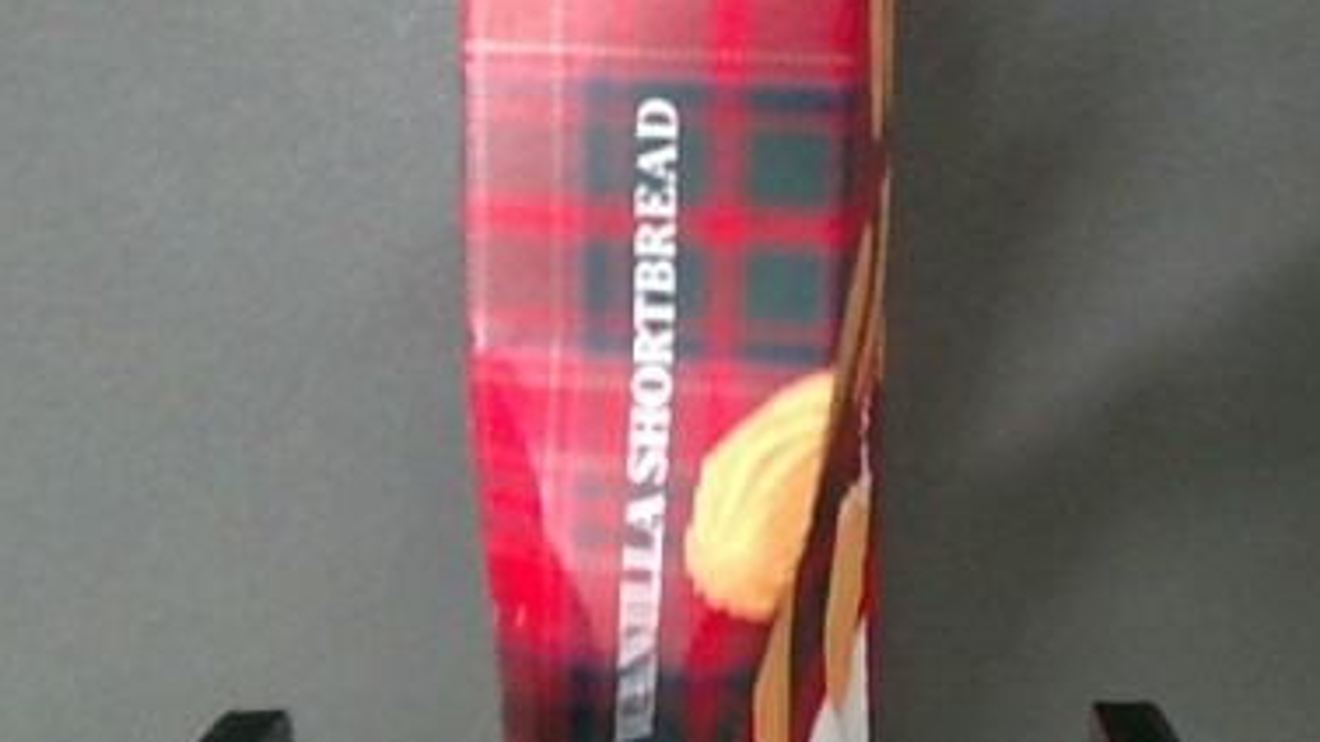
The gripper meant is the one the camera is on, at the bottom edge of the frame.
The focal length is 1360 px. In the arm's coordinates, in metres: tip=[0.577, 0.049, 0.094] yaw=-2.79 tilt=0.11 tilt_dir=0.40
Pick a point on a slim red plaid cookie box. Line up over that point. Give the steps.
Slim red plaid cookie box: at (674, 509)
Spot straight below the gripper: (683, 715)
Error right in the image ≈ 0.004 m
Error up in the image ≈ 0.034 m
Image right, in the arm's axes = (cos(yaw), sin(yaw)) = (cos(-2.79), sin(-2.79)) = (-0.939, -0.344)
Image up, in the arm's axes = (-sin(yaw), cos(yaw)) = (0.344, -0.939)
Move = error right * image right + error up * image up = 0.004 * (-0.939, -0.344) + 0.034 * (0.344, -0.939) = (0.008, -0.033) m
New position = tip + move = (0.577, 0.049) + (0.008, -0.033) = (0.585, 0.016) m
Distance to move = sqrt(0.008^2 + (-0.033)^2) = 0.034 m
Already lined up (within 0.02 m)? 0.034 >= 0.02, so no
